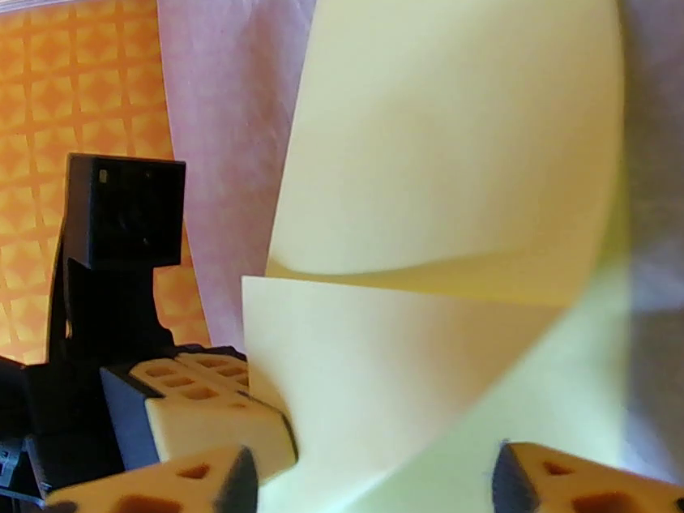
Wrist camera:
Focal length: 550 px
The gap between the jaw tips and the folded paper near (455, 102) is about 3 inches.
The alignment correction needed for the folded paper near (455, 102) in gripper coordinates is 1 inch right and 2 inches up.
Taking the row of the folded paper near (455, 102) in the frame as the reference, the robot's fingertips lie below it.
